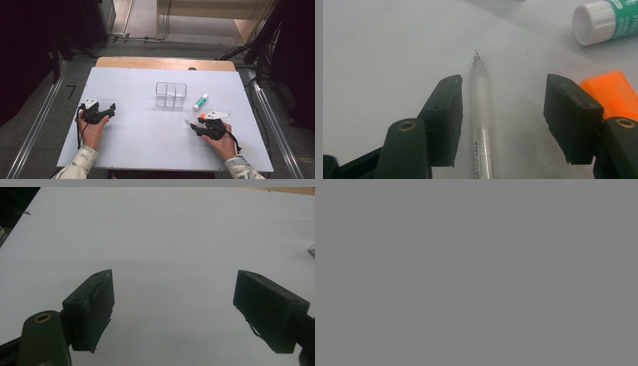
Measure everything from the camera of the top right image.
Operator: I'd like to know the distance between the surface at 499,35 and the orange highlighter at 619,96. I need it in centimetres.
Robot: They're about 8.7 centimetres apart.
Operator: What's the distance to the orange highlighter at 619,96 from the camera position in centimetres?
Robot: It's roughly 10.0 centimetres from the lens.
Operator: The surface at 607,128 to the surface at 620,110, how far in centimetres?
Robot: 4.0 centimetres or so.
